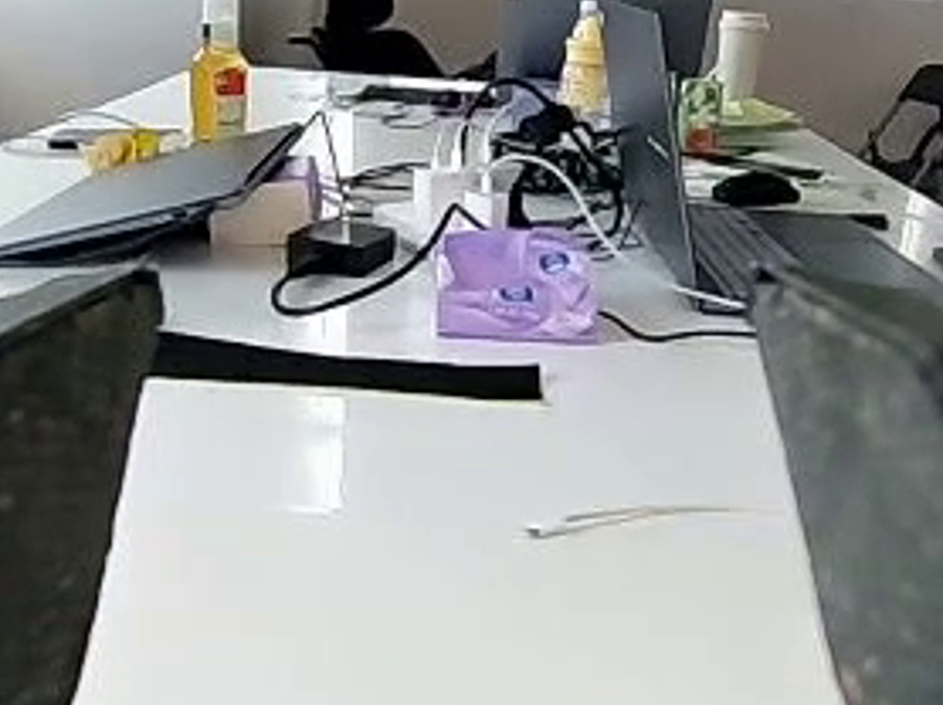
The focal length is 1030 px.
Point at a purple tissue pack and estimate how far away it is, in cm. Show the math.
Location: (507, 286)
Opposite edges: (439, 286), (595, 286)
Apparent size = 595 - 439 = 156 px
Actual size ≈ 11.3 cm
Depth = focal length * actual size / apparent size = 1030 * 11.3 / 156 = 74.6 cm
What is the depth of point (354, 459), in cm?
56.1
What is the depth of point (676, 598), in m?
0.458
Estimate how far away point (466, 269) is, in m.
0.752
